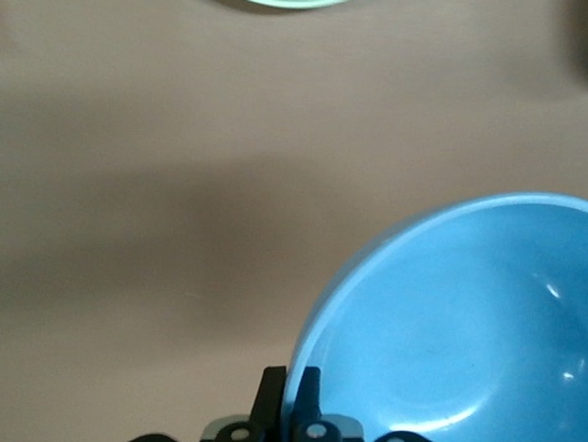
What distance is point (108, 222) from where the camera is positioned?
32.0cm

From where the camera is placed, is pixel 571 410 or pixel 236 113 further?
pixel 236 113

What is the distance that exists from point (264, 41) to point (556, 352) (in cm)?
23.7

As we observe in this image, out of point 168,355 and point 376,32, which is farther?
point 168,355

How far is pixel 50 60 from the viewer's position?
283 millimetres

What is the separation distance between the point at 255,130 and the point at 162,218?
8.5 centimetres

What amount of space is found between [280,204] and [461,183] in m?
0.143

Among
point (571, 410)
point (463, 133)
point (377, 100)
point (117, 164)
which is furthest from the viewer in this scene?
point (463, 133)

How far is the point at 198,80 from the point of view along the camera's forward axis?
0.992ft

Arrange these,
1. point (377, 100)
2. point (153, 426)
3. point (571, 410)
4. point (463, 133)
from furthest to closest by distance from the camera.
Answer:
1. point (153, 426)
2. point (463, 133)
3. point (377, 100)
4. point (571, 410)

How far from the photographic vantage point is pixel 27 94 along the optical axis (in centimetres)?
28.6

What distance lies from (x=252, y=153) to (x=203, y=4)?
0.096 meters

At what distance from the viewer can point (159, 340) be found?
13.97 inches

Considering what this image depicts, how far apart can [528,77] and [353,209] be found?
0.542 ft

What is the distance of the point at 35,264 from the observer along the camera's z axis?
0.319 meters

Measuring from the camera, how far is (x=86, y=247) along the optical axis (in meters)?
0.322

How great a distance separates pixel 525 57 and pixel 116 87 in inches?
11.21

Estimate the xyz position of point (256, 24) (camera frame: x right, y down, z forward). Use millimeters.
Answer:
(-23, -122, 299)

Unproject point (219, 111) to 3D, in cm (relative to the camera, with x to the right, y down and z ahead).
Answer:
(-4.7, -7.0, 31.1)

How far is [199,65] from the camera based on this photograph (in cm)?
30.0

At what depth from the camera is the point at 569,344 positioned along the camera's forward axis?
0.573 ft

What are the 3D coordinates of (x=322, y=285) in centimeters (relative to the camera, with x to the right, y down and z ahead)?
(2.2, 4.9, 36.8)

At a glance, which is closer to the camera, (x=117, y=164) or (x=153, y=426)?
(x=117, y=164)
